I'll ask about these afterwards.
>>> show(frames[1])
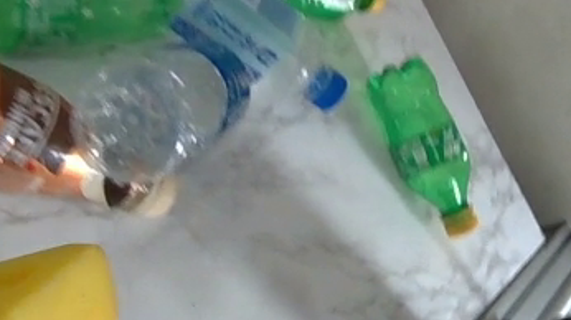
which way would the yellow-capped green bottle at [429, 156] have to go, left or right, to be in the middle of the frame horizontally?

left

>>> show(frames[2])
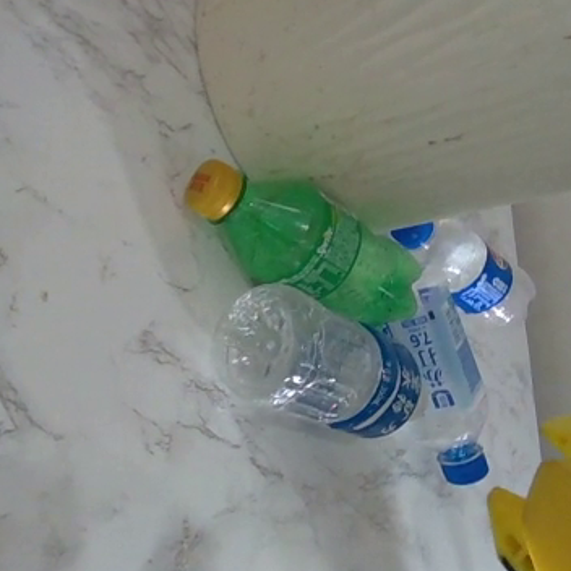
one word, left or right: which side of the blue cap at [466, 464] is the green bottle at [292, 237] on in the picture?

left

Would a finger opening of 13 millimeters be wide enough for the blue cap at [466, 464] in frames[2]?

no

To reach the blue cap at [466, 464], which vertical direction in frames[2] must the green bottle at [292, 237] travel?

down

